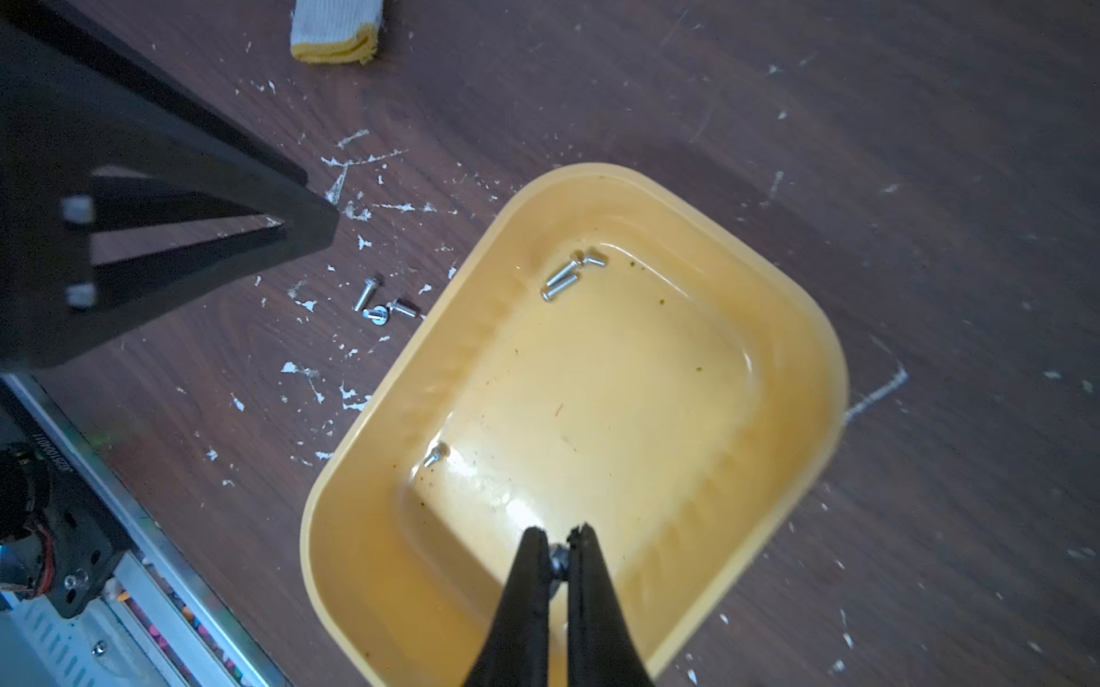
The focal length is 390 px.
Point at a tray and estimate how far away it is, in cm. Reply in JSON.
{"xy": [639, 406], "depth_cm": 22.2}
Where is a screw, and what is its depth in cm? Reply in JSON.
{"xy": [570, 280], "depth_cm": 23.4}
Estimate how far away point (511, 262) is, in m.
0.206
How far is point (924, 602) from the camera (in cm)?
19.5
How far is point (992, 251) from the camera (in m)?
0.197
